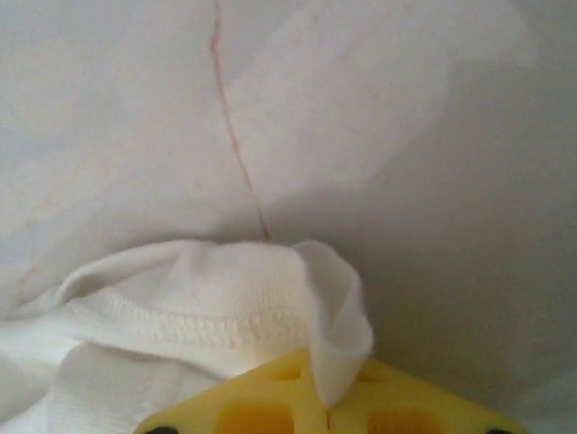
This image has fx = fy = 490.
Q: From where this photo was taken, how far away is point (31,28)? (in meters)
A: roughly 0.099 meters
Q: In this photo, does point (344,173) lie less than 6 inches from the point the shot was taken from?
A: yes
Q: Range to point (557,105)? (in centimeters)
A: roughly 5.8 centimeters
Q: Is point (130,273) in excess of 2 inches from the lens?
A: yes
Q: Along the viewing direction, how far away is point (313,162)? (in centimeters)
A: roughly 8.0 centimeters
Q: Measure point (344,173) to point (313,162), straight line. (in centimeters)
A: roughly 0.6 centimeters
